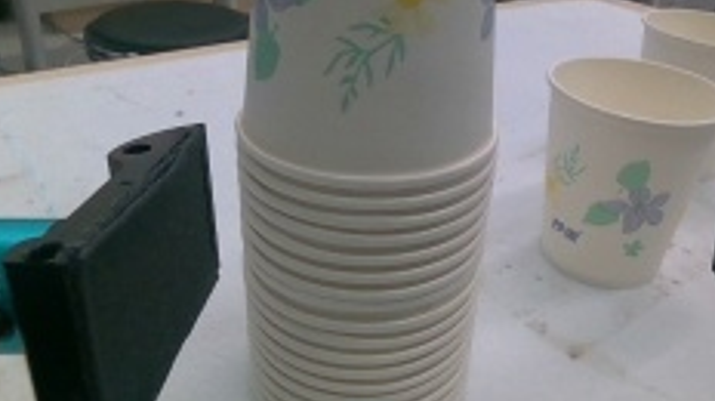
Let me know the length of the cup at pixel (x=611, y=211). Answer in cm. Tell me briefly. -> 9.7 cm end to end.
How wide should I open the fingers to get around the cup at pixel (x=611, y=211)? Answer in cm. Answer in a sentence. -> I'd put it at 5.6 cm.
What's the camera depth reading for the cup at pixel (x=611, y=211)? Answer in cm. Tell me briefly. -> About 26.2 cm.
